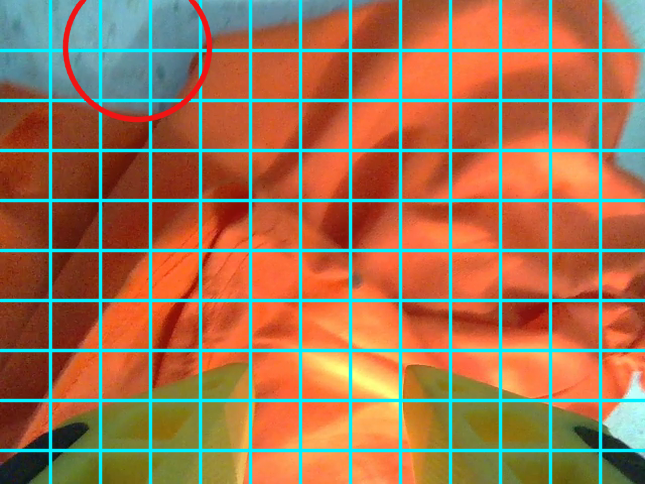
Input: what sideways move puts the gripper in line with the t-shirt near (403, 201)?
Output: right by 3.4 centimetres
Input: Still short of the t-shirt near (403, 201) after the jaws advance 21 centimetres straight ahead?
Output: no
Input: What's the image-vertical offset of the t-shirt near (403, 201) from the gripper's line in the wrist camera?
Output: up by 0.7 centimetres
